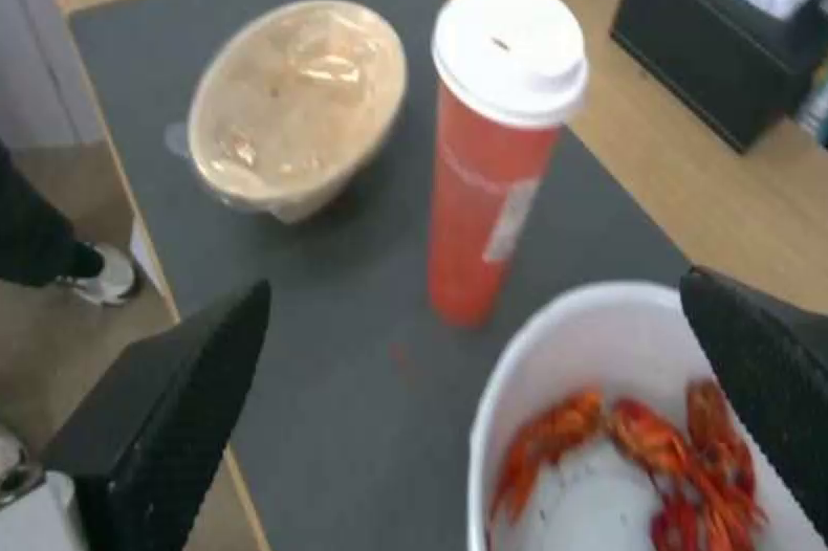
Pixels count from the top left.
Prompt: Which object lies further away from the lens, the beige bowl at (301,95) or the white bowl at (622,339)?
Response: beige bowl

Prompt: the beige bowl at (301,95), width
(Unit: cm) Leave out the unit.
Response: 20.3

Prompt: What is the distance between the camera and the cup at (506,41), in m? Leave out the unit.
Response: 0.271

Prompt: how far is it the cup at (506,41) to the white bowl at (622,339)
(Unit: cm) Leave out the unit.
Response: 17.2

